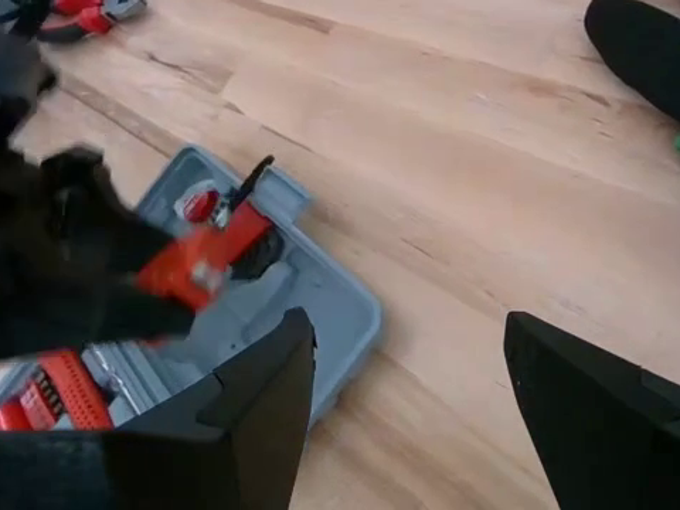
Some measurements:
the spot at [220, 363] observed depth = 27.4 centimetres
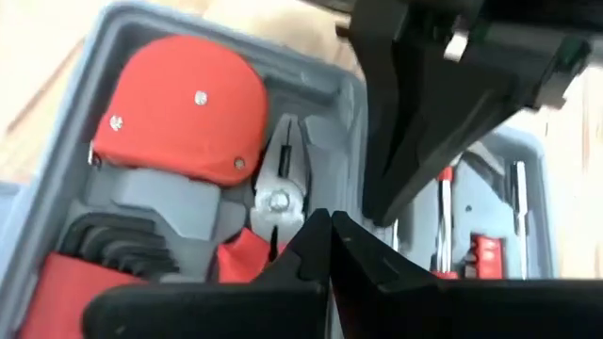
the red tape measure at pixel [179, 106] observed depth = 13.6 centimetres
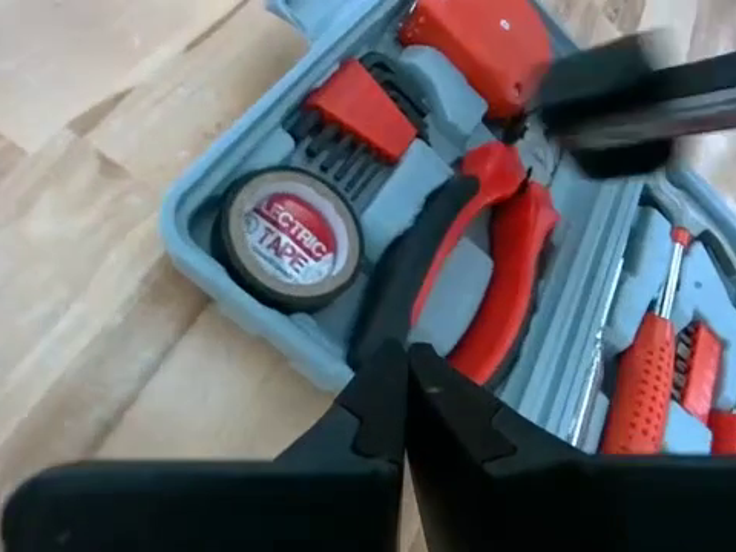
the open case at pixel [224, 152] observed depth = 14.4 centimetres
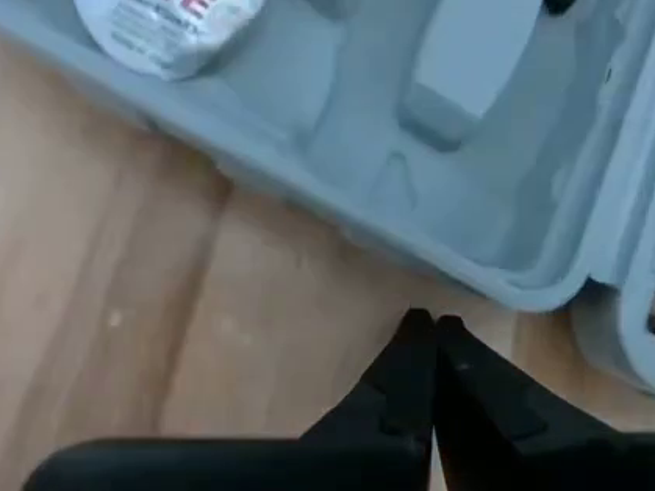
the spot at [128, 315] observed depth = 9.7 centimetres
